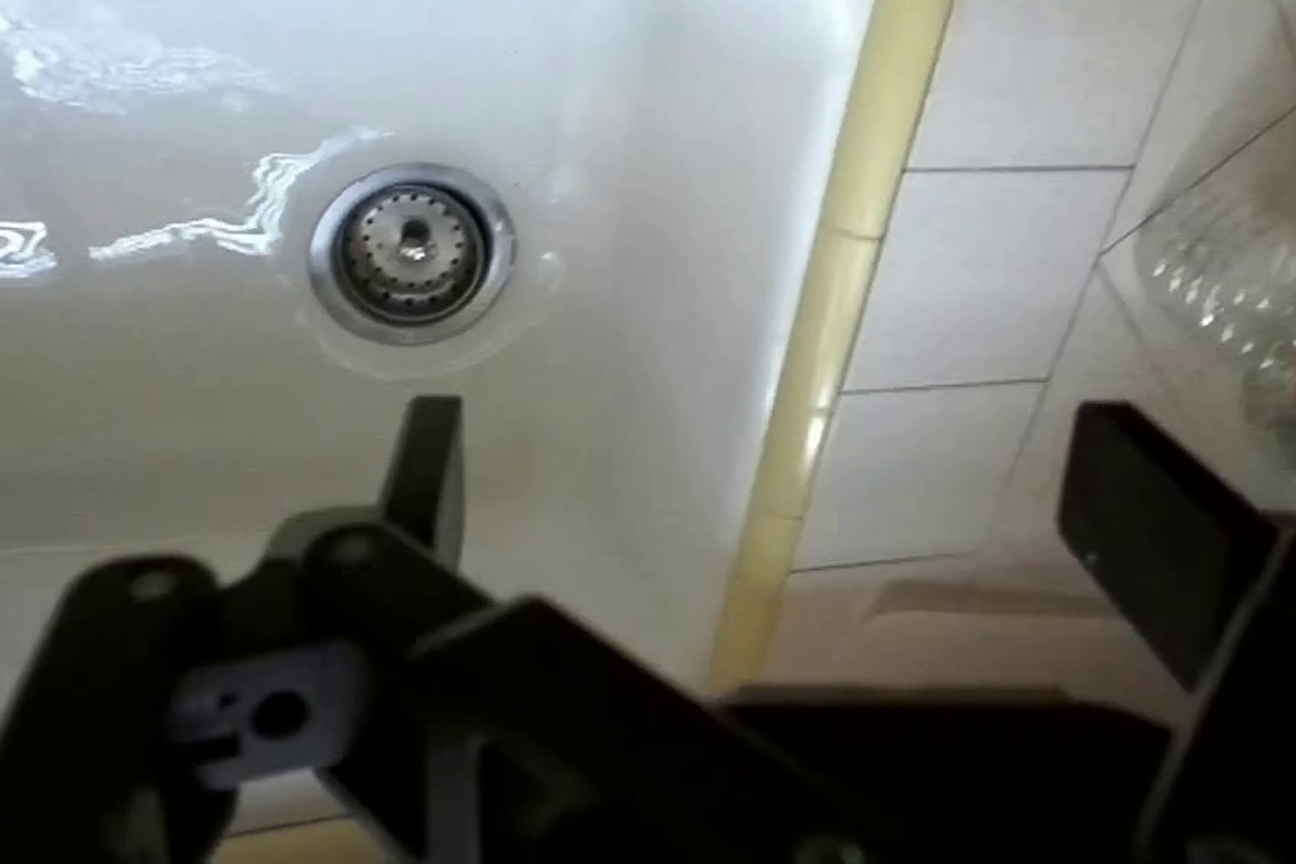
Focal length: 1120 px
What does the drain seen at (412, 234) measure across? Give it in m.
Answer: 0.110 m
